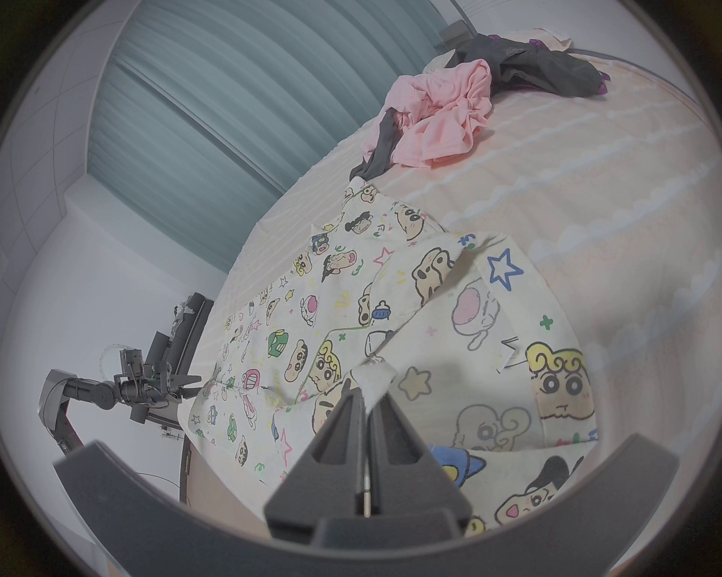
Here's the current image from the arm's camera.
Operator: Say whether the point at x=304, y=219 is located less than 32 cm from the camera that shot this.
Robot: no
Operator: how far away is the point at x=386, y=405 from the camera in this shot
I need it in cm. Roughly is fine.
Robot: About 7 cm.
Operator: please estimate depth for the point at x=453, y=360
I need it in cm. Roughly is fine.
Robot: 12 cm from the camera.
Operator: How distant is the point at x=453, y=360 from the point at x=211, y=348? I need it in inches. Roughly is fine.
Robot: My estimate is 28 in.
